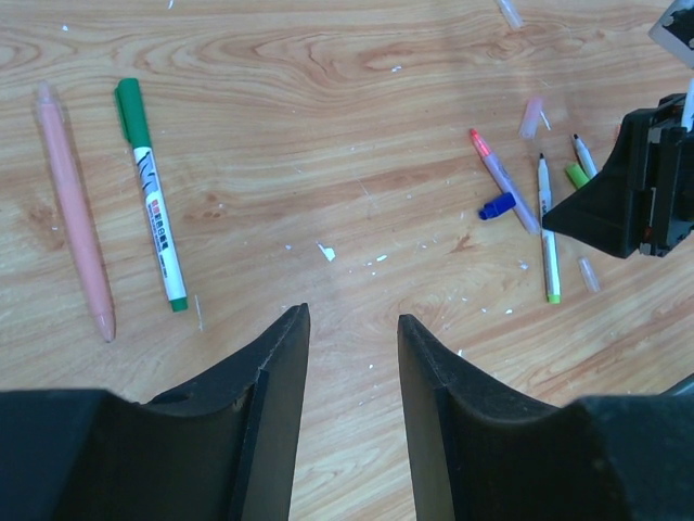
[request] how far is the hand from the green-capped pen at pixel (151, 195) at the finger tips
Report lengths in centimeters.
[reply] 16.6 cm
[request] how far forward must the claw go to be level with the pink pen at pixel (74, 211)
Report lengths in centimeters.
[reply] 8.5 cm
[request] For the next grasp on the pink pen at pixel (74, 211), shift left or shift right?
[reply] Left
